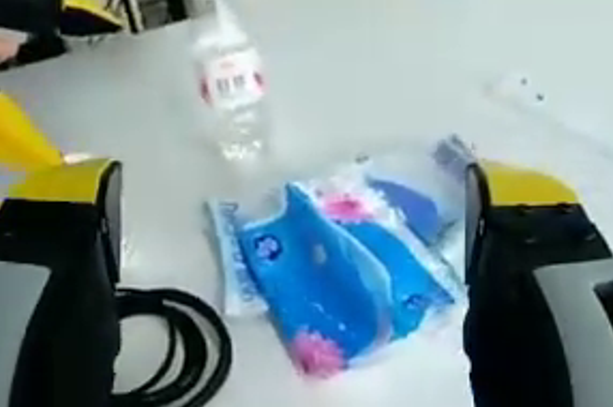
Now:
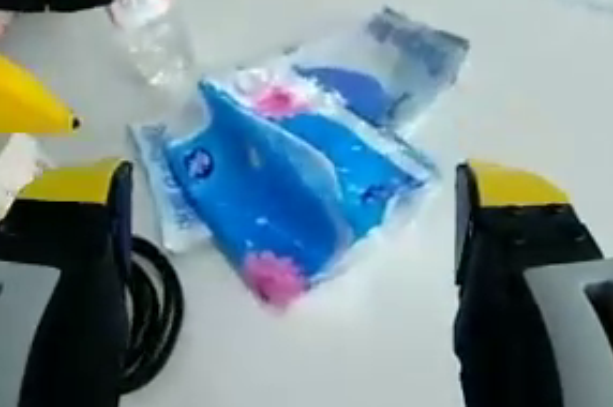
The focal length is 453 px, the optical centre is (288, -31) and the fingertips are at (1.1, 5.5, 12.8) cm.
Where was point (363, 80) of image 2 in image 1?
[422, 201]
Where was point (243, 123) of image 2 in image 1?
[314, 222]
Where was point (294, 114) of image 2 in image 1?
[360, 221]
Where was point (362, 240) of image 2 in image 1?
[402, 339]
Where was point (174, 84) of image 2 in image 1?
[247, 162]
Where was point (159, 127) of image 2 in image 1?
[233, 205]
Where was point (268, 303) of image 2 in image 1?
[310, 375]
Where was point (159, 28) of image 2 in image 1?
[245, 113]
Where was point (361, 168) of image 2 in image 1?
[408, 278]
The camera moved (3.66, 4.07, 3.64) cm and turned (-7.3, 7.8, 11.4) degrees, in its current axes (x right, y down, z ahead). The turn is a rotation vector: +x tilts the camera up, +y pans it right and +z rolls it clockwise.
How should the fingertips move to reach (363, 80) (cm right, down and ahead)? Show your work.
Same point in image 1: (422, 201)
Lens distortion: too large to triangulate
Depth: about 28.9 cm
Right of the camera: about 4.9 cm
Down from the camera: about 7.3 cm
Offset = (right, down, depth) - fingertips = (4.9, 7.3, 28.9) - (1.1, 5.5, 12.8) = (3.8, 1.8, 16.1) cm
Would closing now pinch that exact spot? no
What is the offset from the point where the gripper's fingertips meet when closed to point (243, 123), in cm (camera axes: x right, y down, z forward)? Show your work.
Same point in image 1: (314, 222)
Lens distortion: too large to triangulate
Depth: about 23.6 cm
Right of the camera: about -2.4 cm
Down from the camera: about 8.4 cm
Offset = (right, down, depth) - fingertips = (-2.4, 8.4, 23.6) - (1.1, 5.5, 12.8) = (-3.5, 2.9, 10.8) cm
Would closing now pinch that exact spot? no
